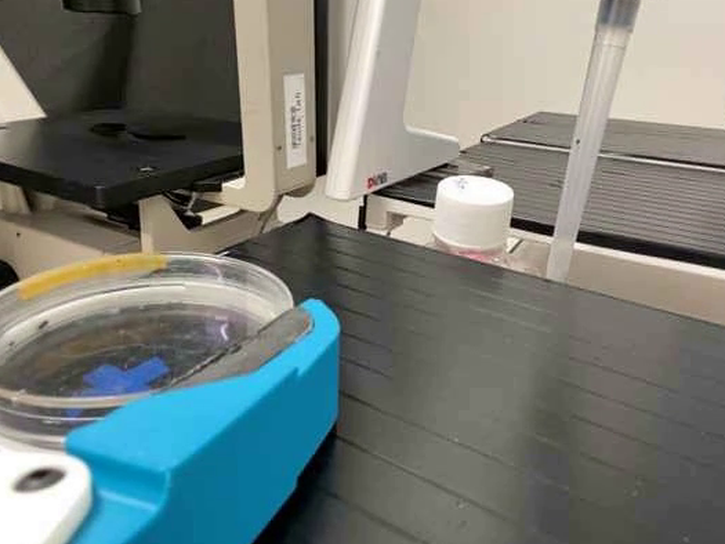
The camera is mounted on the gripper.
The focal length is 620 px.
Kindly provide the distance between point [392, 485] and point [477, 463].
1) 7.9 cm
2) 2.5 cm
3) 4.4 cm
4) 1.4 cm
2) 2.5 cm
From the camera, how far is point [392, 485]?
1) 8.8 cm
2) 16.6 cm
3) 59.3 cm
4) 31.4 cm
2) 16.6 cm
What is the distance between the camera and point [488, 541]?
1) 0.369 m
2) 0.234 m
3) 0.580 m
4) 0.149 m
4) 0.149 m
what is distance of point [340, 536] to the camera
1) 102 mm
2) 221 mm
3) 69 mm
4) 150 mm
4) 150 mm
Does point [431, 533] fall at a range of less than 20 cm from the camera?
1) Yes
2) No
1) Yes
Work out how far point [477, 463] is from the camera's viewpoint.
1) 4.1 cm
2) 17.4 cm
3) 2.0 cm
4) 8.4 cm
2) 17.4 cm
